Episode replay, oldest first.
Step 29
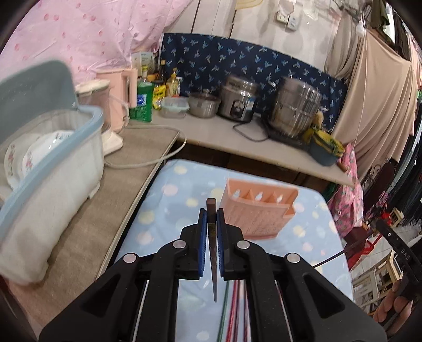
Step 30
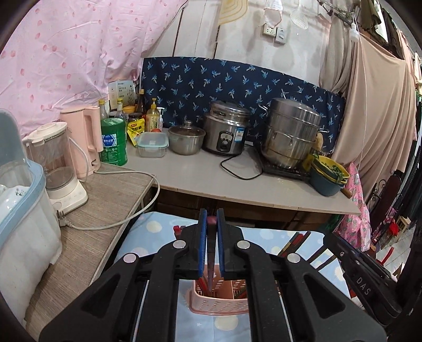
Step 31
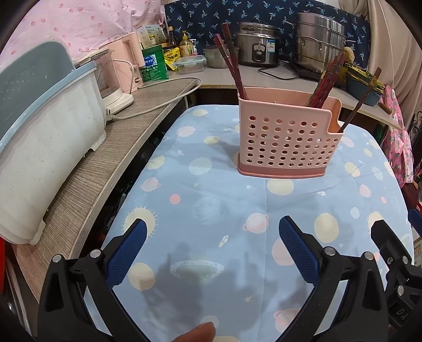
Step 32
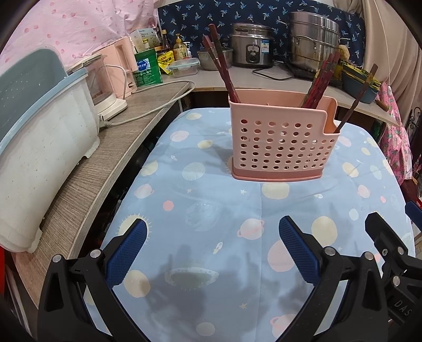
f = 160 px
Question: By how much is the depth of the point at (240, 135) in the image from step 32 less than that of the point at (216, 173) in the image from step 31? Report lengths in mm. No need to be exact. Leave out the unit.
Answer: 79

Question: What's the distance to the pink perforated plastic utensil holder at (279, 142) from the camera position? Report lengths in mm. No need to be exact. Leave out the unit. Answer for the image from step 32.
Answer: 220

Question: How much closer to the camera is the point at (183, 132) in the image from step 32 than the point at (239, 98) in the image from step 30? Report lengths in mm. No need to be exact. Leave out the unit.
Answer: 525

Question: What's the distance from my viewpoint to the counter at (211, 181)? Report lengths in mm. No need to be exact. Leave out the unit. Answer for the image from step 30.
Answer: 629

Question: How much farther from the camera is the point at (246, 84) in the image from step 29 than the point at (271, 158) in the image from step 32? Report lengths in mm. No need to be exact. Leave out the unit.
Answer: 544

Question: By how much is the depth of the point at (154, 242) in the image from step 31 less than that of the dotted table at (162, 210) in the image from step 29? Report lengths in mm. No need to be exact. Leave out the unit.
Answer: 186

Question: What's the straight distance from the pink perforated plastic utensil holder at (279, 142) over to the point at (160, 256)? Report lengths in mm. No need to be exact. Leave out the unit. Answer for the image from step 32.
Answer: 246

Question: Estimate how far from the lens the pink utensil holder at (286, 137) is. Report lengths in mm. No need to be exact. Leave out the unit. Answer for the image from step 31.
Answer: 225

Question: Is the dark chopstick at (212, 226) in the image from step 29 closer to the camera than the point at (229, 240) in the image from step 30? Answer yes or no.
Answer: no

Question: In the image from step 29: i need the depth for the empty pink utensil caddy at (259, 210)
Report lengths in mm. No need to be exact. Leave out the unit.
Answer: 319

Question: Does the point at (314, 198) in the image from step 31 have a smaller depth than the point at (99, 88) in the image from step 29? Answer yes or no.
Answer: yes

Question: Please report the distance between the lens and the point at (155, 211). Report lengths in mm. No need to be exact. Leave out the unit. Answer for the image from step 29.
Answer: 404

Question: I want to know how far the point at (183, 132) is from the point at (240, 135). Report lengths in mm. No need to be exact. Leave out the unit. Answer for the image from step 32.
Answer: 224

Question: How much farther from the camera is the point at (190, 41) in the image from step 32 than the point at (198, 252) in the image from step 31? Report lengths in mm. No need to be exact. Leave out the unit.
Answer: 671

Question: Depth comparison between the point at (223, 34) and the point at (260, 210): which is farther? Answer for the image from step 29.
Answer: point at (223, 34)

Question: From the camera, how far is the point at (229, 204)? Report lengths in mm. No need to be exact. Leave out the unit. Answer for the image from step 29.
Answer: 316

